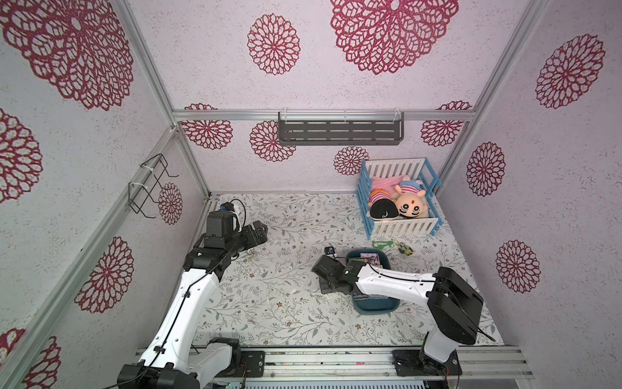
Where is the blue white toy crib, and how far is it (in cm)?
(420, 169), 112.6 cm
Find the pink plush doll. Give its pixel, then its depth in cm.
(384, 186), 113.9 cm
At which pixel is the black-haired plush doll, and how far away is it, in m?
(383, 207), 1.016 m
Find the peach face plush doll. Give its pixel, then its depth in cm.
(408, 195), 104.2 cm
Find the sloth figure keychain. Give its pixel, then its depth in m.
(406, 250), 1.009 m
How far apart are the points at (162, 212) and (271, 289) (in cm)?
51.0
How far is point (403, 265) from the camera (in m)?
0.982
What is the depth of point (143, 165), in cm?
80.0
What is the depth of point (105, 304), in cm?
66.7
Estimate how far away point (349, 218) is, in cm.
114.3
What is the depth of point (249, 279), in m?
0.945
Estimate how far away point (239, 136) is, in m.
1.043
